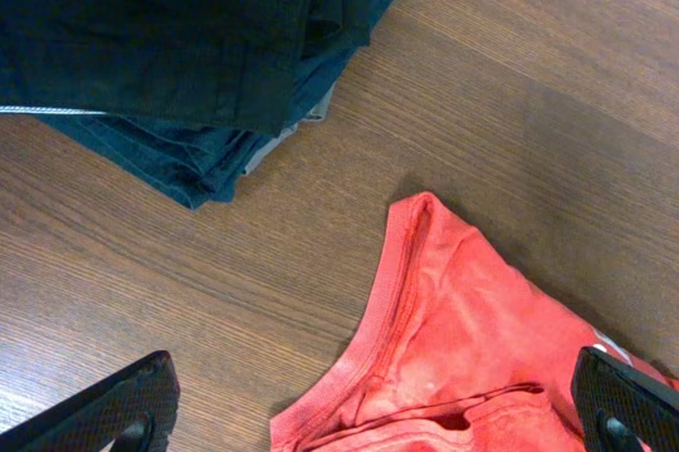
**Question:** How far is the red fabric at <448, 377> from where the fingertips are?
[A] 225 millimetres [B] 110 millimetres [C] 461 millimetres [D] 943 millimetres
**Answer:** A

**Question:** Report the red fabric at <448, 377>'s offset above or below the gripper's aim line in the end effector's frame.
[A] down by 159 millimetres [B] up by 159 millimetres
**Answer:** A

